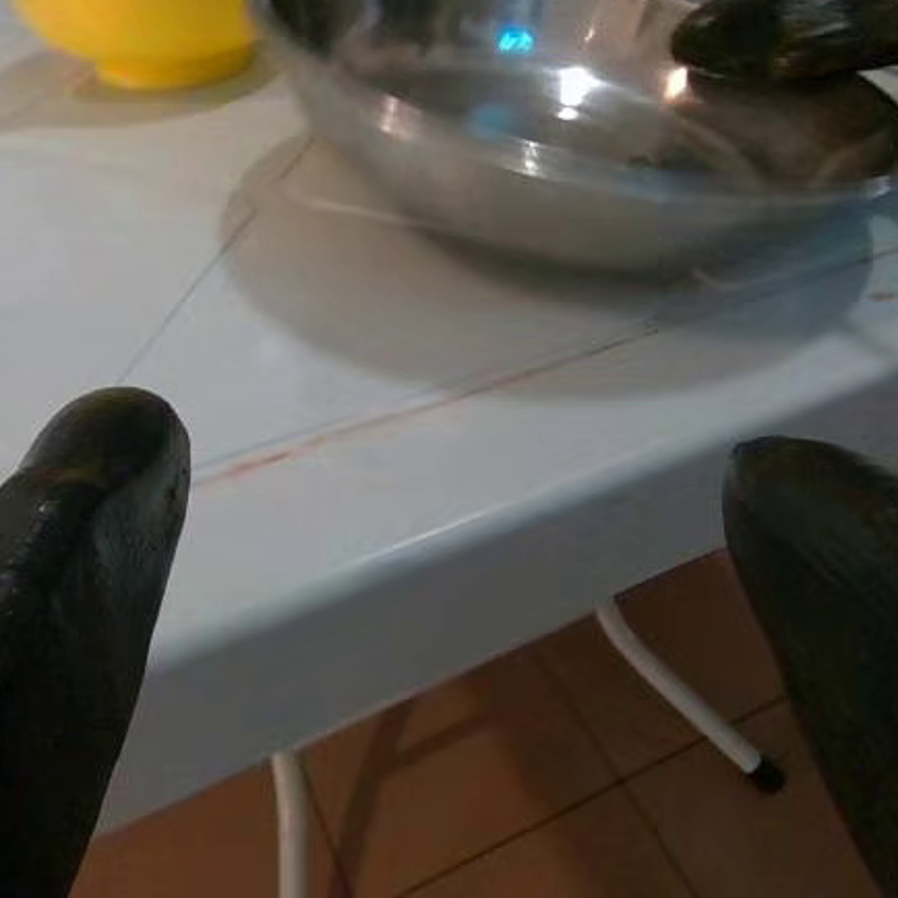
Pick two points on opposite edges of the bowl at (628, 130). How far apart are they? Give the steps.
Real size: about 13.2 cm
Opposite edges: (274, 55), (892, 186)
Size in pixels = sqrt((892 - 274)^2 + (186 - 55)^2) = 632 px
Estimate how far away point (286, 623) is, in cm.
13.1
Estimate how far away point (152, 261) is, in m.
0.209
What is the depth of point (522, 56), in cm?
27.2
